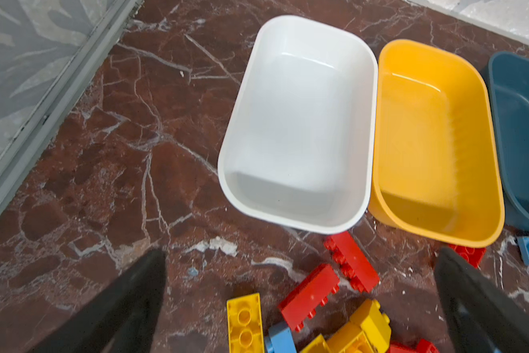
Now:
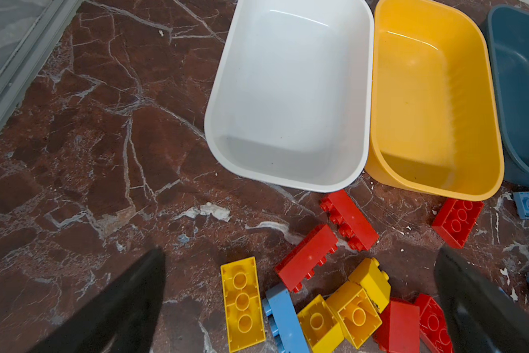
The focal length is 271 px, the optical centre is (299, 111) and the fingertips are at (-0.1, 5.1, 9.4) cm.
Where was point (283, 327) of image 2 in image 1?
out of view
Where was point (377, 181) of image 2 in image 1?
[379, 221]
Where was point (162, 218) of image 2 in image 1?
[174, 251]
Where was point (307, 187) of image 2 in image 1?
[310, 228]
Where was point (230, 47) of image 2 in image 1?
[245, 89]
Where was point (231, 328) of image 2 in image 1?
out of view
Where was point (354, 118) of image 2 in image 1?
[357, 160]
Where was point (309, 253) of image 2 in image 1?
[312, 292]
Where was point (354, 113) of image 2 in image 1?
[358, 155]
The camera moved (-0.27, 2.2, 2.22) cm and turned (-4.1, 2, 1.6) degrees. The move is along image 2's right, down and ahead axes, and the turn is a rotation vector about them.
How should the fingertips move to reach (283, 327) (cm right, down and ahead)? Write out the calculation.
In image 1: out of view, so can't triangulate
Depth by eye ≈ 23.9 cm
Right of the camera ≈ -1.5 cm
Down from the camera ≈ 17.9 cm
From the fingertips = (right, down, depth) − fingertips = (-1.5, 17.9, 23.9) − (-0.1, 5.1, 9.4) = (-1.4, 12.8, 14.5) cm
Is that point where the fingertips would close? no
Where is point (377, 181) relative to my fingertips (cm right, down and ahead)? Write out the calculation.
In image 1: (379, 221)
Lens distortion: small, but non-square pixels can throw off triangulation
Depth by eye ≈ 33.5 cm
Right of the camera ≈ 9.7 cm
Down from the camera ≈ 8.1 cm
From the fingertips = (right, down, depth) − fingertips = (9.7, 8.1, 33.5) − (-0.1, 5.1, 9.4) = (9.8, 3.0, 24.1) cm
Is that point where the fingertips would close? no
